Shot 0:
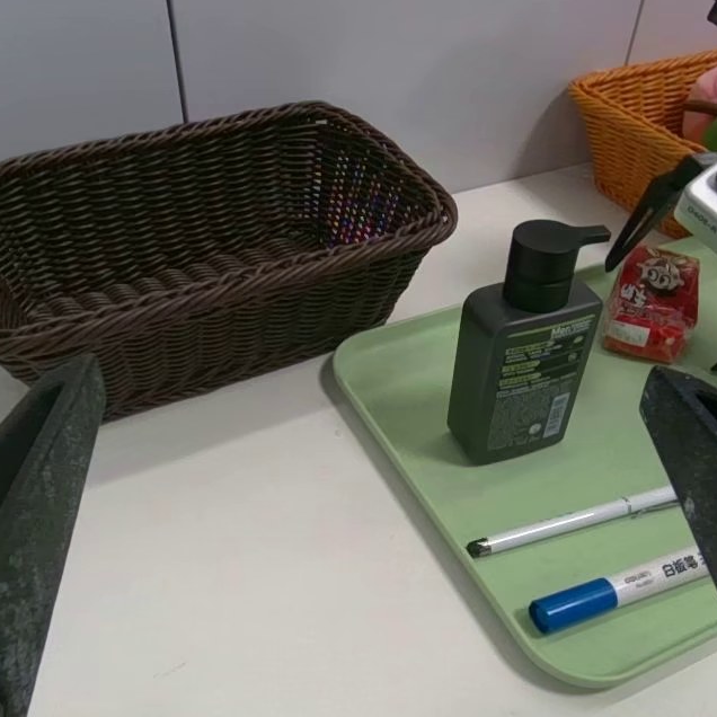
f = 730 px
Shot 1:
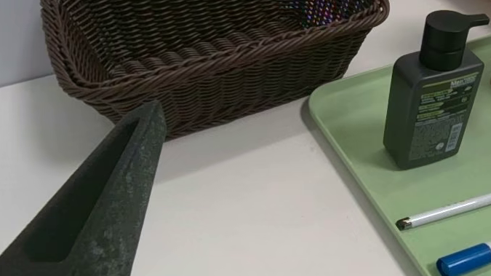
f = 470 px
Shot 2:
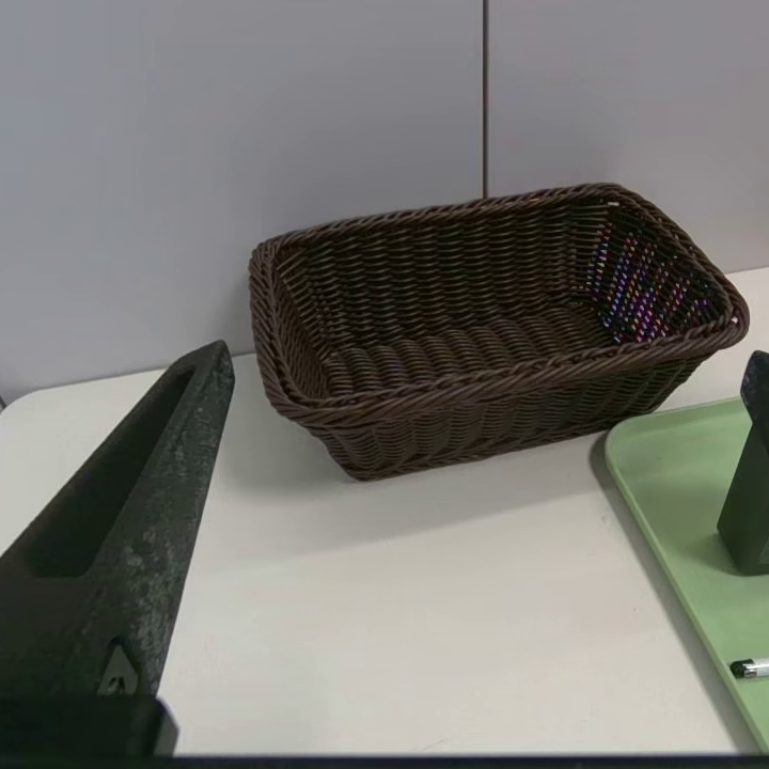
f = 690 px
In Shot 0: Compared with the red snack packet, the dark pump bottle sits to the left in the photo.
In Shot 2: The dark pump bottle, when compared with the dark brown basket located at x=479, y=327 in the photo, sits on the right.
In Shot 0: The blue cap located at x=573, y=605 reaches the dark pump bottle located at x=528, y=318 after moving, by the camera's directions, 1.6 centimetres to the left, 13.4 centimetres up and 1.6 centimetres forward.
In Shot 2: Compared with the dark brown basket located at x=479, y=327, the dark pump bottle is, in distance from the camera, closer.
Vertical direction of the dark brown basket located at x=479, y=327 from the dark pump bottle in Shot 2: up
